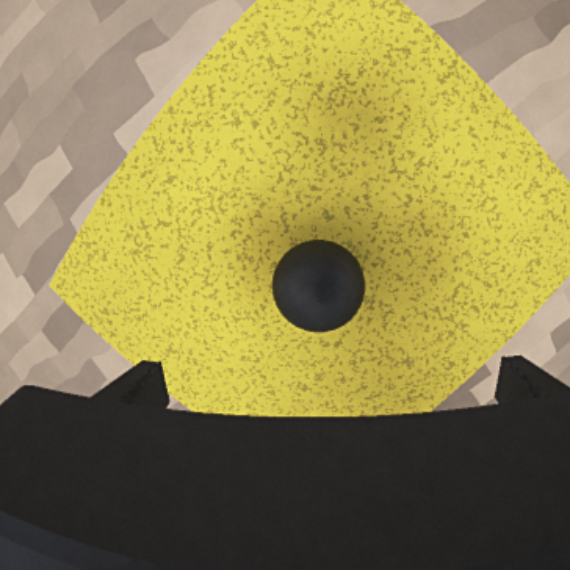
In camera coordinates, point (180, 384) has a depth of 31.4 cm.
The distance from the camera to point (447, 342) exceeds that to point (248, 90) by 4.7 cm.
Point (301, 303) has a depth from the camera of 21.7 cm.
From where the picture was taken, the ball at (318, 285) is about 21.3 cm away.
